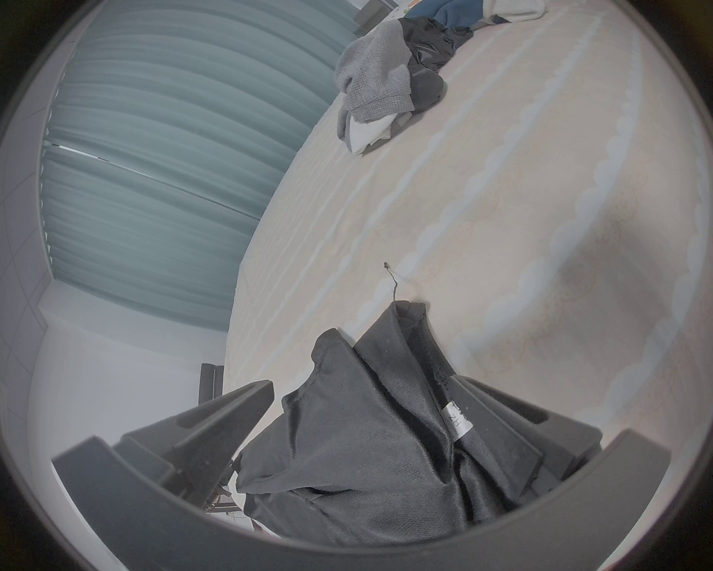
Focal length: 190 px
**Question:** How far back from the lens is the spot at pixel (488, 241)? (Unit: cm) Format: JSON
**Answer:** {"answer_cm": 10.9}

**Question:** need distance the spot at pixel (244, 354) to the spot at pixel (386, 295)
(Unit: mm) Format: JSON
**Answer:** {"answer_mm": 543}

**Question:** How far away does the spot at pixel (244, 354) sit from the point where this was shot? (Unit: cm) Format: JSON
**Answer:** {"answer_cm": 51.4}

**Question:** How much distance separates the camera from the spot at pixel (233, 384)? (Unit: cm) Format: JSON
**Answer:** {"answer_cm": 57.4}

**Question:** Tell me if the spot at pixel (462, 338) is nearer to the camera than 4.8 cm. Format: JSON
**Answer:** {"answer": false}

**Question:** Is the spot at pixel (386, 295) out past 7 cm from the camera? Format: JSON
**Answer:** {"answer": true}

